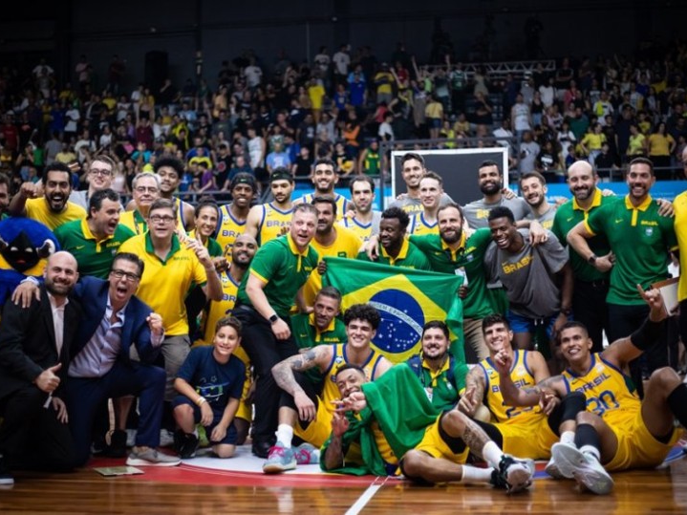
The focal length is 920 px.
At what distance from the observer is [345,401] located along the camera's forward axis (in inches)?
225

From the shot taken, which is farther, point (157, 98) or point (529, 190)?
point (157, 98)

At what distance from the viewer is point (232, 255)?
7.73 m

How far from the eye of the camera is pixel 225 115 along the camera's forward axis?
20.9 m

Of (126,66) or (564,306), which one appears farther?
(126,66)

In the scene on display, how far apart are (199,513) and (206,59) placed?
21.8 metres

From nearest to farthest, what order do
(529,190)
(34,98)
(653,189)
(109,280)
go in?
(109,280), (529,190), (653,189), (34,98)

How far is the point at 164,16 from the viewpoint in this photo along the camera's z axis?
2607 centimetres

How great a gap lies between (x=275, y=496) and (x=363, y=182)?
3556 millimetres

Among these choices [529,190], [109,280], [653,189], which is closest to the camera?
[109,280]

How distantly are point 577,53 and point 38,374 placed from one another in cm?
2011

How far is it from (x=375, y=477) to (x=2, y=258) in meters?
2.99

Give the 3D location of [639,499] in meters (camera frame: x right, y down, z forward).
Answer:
(1.67, 1.36, 5.16)

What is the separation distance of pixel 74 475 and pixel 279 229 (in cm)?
280

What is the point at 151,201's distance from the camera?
7.60 m

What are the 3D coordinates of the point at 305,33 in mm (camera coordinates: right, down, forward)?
(-1045, -6115, 25063)

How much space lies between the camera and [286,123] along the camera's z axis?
19.9 meters

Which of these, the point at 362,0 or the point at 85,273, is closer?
the point at 85,273

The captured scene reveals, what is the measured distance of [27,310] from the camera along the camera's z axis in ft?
19.7

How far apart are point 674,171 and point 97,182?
41.4 feet

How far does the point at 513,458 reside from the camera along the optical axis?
17.7ft

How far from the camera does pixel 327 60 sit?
76.0ft

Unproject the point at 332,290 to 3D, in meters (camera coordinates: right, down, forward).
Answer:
(-0.09, 0.26, 7.00)
